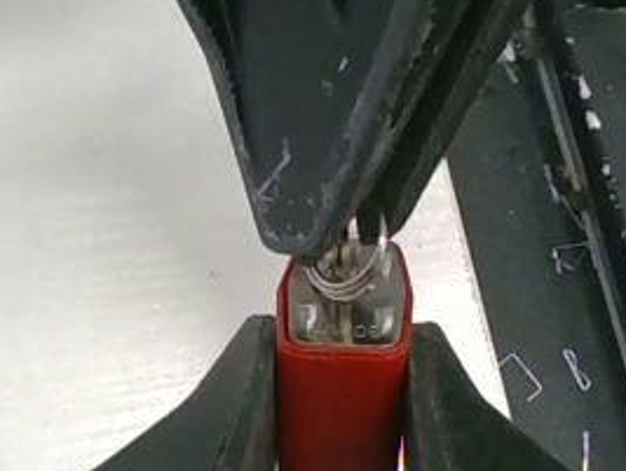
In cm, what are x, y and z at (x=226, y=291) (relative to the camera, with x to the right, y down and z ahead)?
(-2.2, 1.4, 23.1)

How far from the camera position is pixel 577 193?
0.267m

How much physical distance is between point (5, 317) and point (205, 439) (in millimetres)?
143

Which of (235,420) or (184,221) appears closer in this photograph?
(235,420)

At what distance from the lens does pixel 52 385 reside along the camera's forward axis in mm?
220

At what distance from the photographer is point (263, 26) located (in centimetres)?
11.2

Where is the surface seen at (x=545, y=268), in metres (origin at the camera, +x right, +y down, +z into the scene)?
(0.067, 0.009, 0.260)

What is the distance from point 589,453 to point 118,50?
168 millimetres

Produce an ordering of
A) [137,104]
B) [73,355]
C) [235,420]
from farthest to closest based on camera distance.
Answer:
[137,104] → [73,355] → [235,420]

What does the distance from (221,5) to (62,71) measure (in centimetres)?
14.0

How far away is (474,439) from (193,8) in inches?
2.47

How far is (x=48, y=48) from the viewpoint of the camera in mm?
246

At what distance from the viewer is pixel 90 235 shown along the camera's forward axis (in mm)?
232

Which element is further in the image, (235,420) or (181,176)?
(181,176)

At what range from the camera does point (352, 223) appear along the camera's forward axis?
0.411 feet

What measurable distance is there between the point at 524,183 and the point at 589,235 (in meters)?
0.024

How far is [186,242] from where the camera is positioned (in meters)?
0.234

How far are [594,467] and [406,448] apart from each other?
0.153 m

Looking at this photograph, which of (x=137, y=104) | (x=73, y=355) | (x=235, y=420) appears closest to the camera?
(x=235, y=420)

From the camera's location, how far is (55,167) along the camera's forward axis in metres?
0.236

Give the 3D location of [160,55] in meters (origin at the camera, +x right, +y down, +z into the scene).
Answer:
(-0.041, -0.049, 0.249)

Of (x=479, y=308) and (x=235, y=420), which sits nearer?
(x=235, y=420)

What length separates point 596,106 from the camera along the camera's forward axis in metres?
0.257
